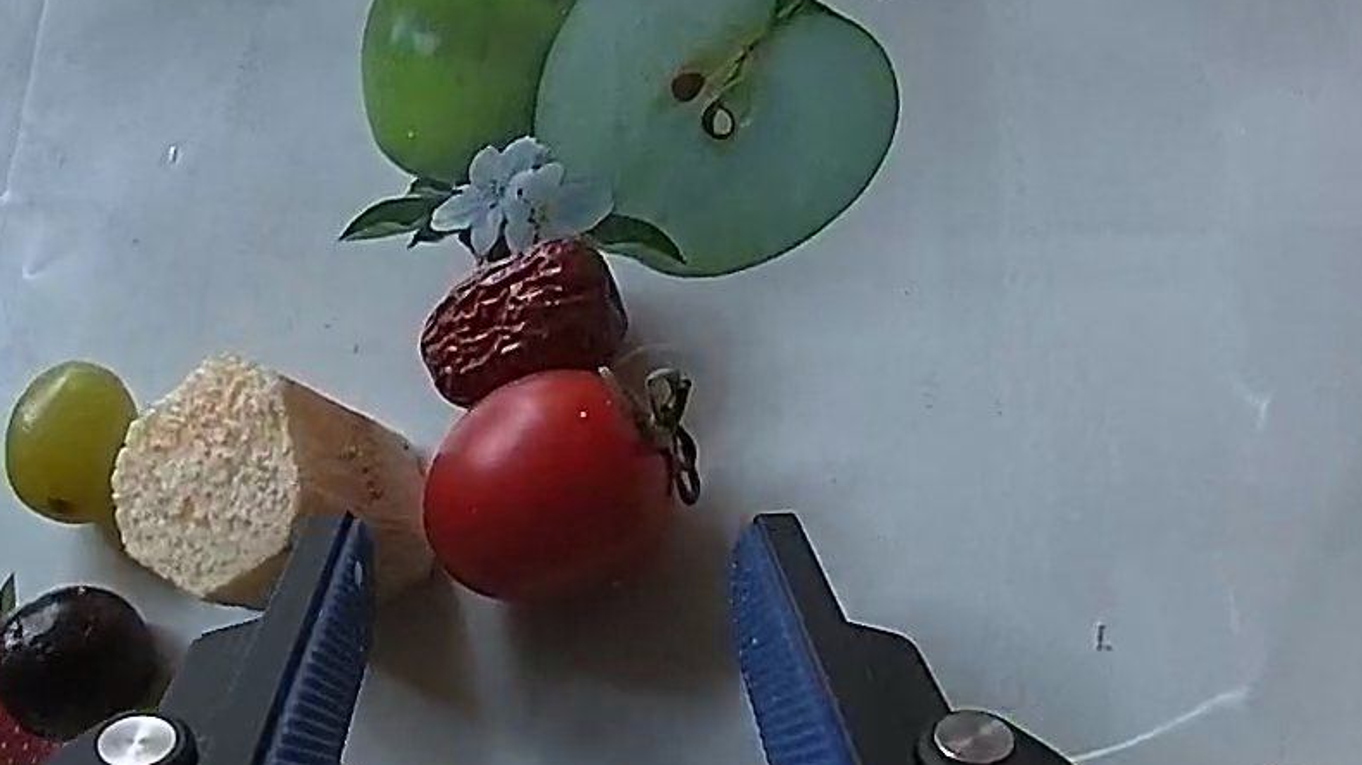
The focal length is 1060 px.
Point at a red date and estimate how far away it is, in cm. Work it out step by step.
Pixel: (521, 317)
Endpoints: (419, 352), (619, 292)
Apparent size = √((619 − 419)² + (352 − 292)²) = 209 px
Real size ≈ 3.0 cm
Depth = focal length × real size / apparent size = 1060 × 3.0 / 209 = 15.2 cm
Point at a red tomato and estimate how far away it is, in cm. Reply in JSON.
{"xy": [552, 481], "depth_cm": 12.7}
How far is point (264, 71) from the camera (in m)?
0.192
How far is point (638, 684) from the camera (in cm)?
13.5
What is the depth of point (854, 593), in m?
0.132
